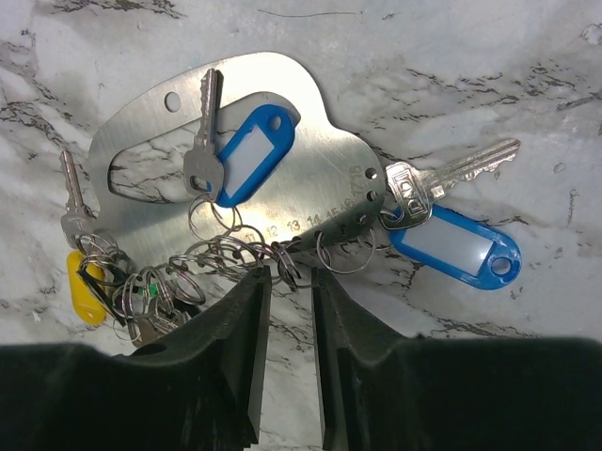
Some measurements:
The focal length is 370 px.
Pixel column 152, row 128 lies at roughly 6 inches from the camera.
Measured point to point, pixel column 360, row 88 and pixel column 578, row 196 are 3 inches apart.
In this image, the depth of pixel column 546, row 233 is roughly 5 inches.
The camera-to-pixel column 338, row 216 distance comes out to 6 inches.
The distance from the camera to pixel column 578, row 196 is 5 inches.
